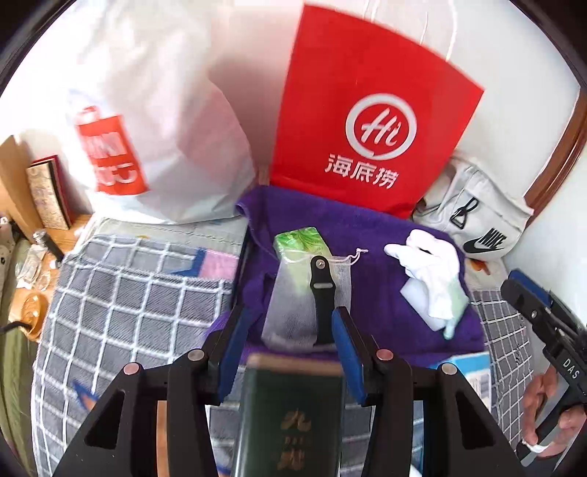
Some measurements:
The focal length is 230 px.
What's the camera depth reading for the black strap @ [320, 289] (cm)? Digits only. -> 22.6
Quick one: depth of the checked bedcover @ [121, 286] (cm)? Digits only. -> 20.4
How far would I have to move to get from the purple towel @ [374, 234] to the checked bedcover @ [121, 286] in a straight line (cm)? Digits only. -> 34.0
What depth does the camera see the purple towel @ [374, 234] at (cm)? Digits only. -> 31.2
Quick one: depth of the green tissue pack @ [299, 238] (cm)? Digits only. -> 25.6
